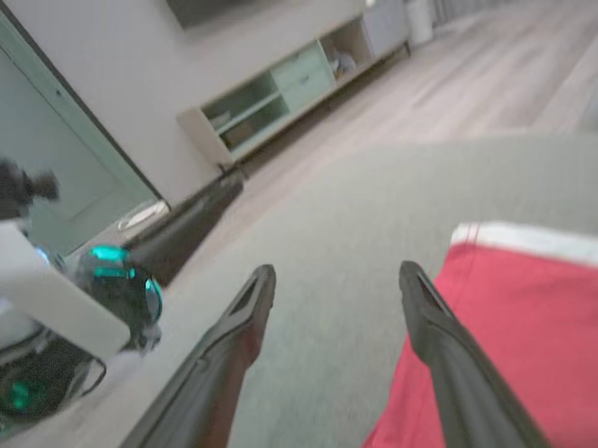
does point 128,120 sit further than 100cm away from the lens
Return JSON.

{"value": true}

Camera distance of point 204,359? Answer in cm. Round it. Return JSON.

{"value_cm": 7}

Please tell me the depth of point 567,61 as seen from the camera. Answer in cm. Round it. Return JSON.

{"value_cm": 126}

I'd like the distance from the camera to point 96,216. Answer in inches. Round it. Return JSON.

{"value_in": 92}

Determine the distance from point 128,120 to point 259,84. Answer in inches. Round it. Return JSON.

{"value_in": 33}

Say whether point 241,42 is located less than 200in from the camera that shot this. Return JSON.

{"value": true}

